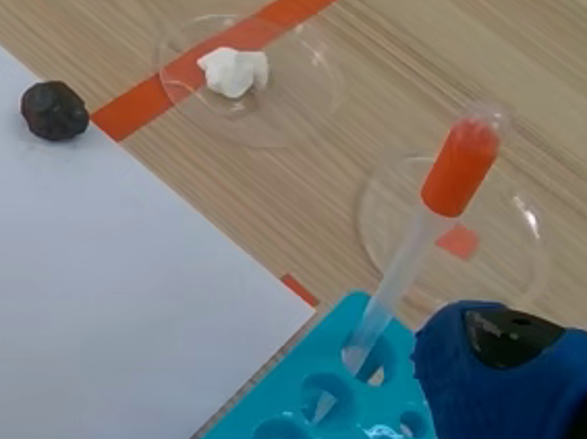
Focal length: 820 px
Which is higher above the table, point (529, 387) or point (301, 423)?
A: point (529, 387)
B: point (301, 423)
A

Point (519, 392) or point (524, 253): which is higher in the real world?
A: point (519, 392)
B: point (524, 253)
A

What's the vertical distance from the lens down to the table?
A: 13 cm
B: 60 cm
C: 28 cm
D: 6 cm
C

